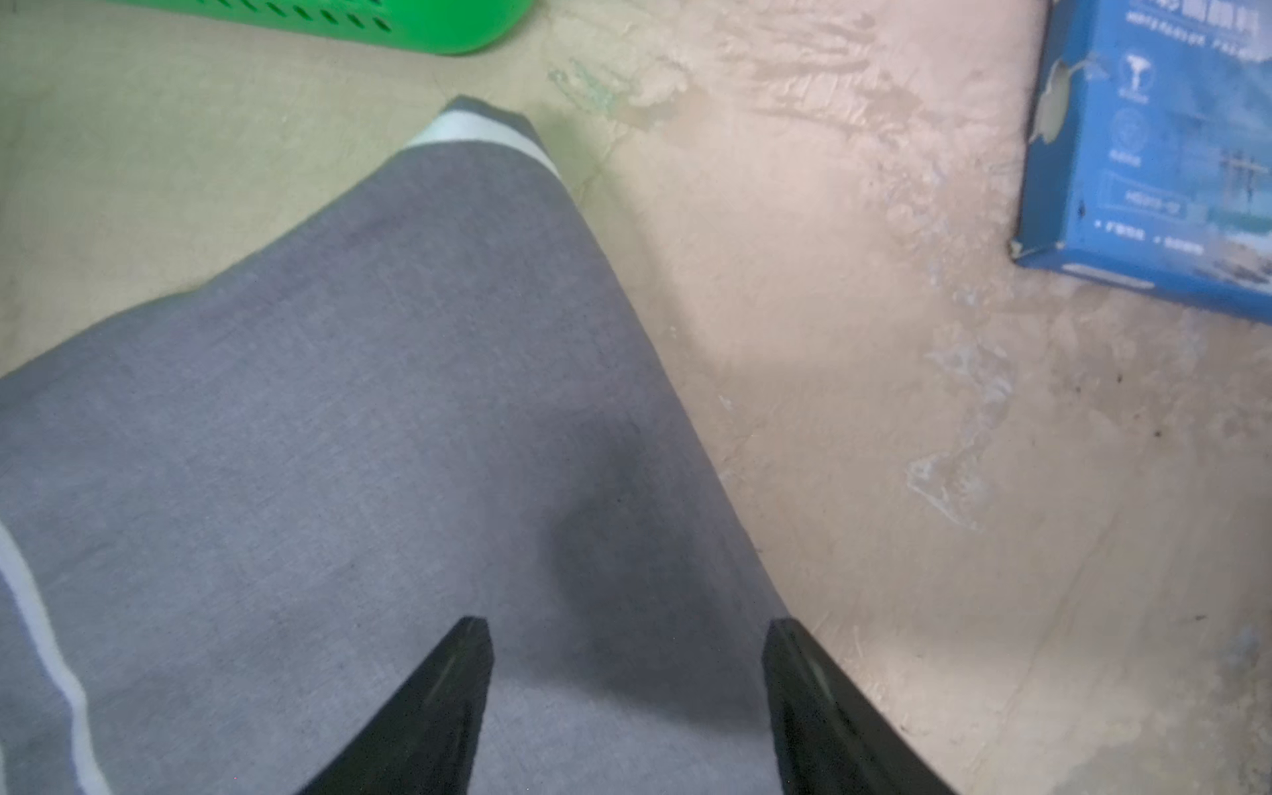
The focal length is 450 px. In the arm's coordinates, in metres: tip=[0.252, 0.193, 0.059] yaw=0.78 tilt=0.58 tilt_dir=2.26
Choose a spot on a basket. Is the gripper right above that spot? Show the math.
Basket: at (430, 26)
Spot straight below the gripper: (625, 604)
Offset right in the picture ≈ -0.057 m
Offset up in the picture ≈ 0.151 m
Picture right, in the arm's axes = (cos(yaw), sin(yaw)) = (cos(0.78), sin(0.78)) = (0.711, 0.703)
Picture up, in the arm's axes = (-sin(yaw), cos(yaw)) = (-0.703, 0.711)
Move = offset right × picture right + offset up × picture up = -0.057 × (0.711, 0.703) + 0.151 × (-0.703, 0.711) = (-0.147, 0.067) m
Target = tip + move = (0.252, 0.193) + (-0.147, 0.067) = (0.105, 0.260) m
Length of the move = √((-0.147)² + 0.067²) = 0.162 m
Lined up (within 0.02 m)? 0.162 ≥ 0.02, so no
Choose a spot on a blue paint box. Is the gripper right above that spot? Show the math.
Blue paint box: at (1146, 200)
Spot straight below the gripper: (625, 604)
Offset right in the picture ≈ 0.164 m
Offset up in the picture ≈ 0.113 m
Picture right, in the arm's axes = (cos(yaw), sin(yaw)) = (cos(0.78), sin(0.78)) = (0.711, 0.703)
Picture up, in the arm's axes = (-sin(yaw), cos(yaw)) = (-0.703, 0.711)
Move = offset right × picture right + offset up × picture up = 0.164 × (0.711, 0.703) + 0.113 × (-0.703, 0.711) = (0.037, 0.196) m
Target = tip + move = (0.252, 0.193) + (0.037, 0.196) = (0.289, 0.389) m
Length of the move = √(0.037² + 0.196²) = 0.199 m
Lined up (within 0.02 m)? 0.199 ≥ 0.02, so no
